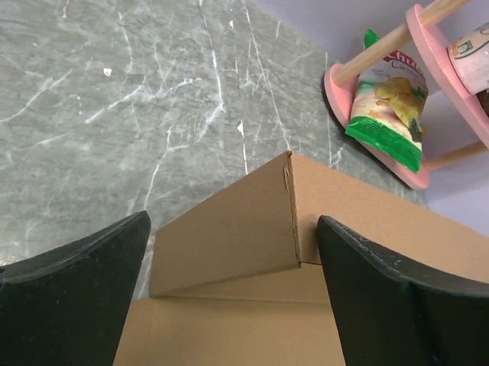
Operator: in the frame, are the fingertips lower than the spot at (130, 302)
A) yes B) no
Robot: B)
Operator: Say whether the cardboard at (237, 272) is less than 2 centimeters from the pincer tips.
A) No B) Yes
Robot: A)
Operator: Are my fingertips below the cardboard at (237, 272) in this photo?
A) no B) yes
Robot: A)
